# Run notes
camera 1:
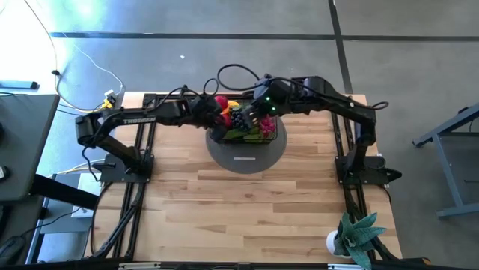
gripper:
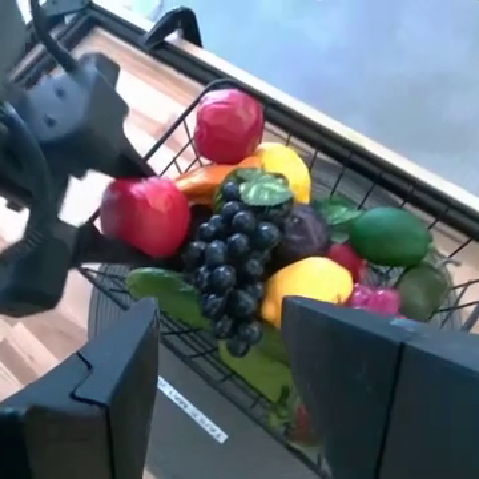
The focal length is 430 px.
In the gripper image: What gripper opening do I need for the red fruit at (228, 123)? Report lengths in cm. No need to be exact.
6 centimeters
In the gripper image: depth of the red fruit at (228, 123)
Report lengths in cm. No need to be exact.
37 centimeters
